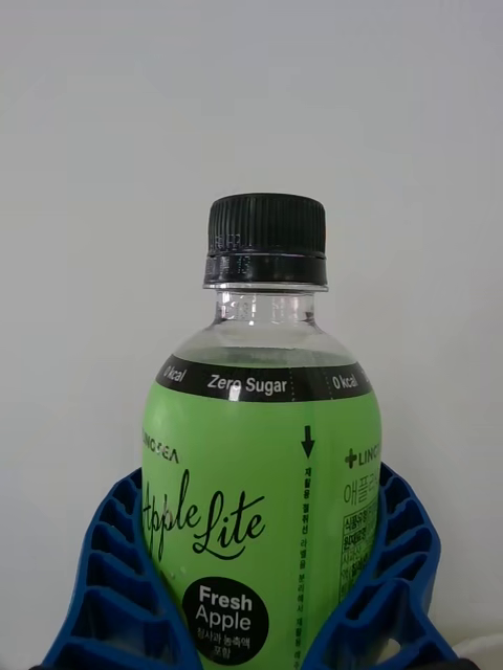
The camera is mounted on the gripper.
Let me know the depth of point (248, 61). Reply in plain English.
Point (248, 61) sits about 25.3 centimeters away.
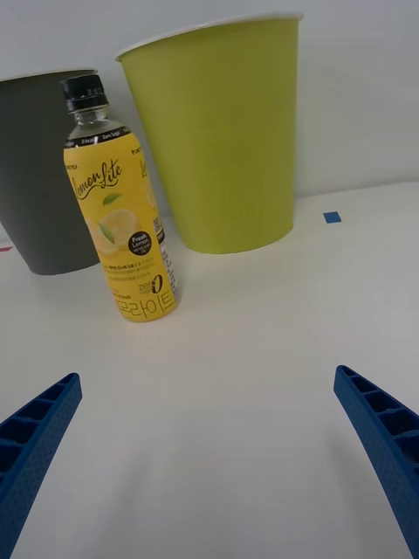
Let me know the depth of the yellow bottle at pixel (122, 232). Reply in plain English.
The yellow bottle at pixel (122, 232) sits about 28.2 centimeters away.
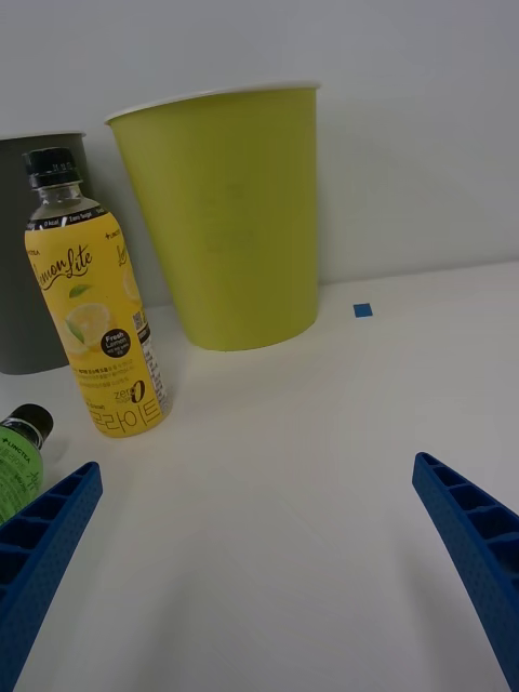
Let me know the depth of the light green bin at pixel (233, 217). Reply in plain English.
The light green bin at pixel (233, 217) sits about 37.0 centimeters away.
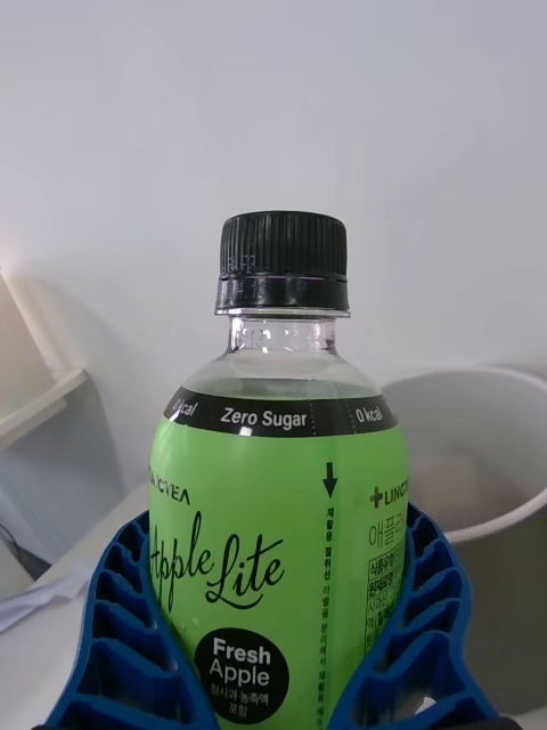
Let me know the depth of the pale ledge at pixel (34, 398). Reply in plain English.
The pale ledge at pixel (34, 398) sits about 69.9 centimeters away.
